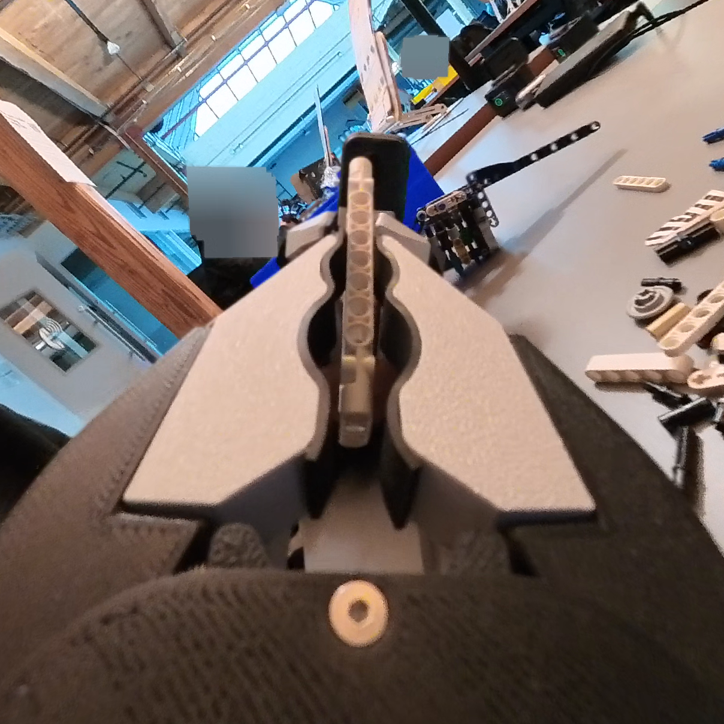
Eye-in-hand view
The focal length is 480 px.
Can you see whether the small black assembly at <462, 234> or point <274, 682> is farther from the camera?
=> Farther: the small black assembly at <462, 234>
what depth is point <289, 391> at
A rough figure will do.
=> I'd say 8 centimetres.
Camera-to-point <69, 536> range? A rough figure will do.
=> Depth: 7 centimetres.
